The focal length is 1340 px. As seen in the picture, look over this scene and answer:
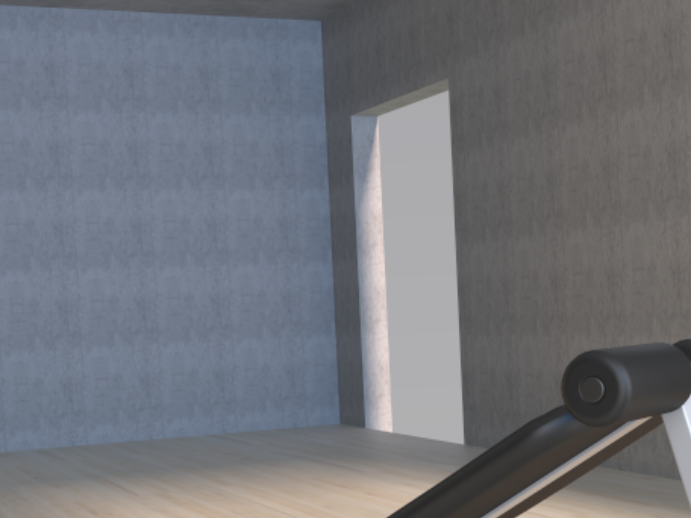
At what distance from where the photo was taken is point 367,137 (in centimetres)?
895

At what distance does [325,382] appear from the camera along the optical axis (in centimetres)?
923

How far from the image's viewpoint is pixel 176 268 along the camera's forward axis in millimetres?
8884

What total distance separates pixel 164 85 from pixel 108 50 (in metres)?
0.41

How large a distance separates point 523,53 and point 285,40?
2.81 m

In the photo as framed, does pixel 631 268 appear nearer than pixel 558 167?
Yes

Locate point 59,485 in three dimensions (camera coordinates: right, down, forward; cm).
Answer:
(-139, 111, 655)

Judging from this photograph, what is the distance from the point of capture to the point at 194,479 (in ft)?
21.4

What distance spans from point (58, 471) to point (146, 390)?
1652mm

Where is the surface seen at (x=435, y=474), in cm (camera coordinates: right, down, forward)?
(42, 101, 623)

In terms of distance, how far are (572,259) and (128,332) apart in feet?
11.3

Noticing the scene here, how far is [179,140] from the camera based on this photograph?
8933 millimetres

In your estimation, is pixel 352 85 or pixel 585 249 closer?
pixel 585 249

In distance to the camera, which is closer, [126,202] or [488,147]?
[488,147]

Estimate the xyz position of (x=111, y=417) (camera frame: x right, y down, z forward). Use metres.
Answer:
(-1.50, 1.02, 8.67)

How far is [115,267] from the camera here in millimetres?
8736

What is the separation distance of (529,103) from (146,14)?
3.18 metres

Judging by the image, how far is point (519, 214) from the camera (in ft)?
22.5

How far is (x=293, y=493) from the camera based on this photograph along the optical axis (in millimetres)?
5855

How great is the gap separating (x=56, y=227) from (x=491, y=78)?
3080mm

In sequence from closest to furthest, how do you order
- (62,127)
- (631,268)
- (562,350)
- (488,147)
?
(631,268), (562,350), (488,147), (62,127)

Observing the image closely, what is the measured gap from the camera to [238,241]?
9049mm

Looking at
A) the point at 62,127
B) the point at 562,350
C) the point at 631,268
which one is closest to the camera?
the point at 631,268
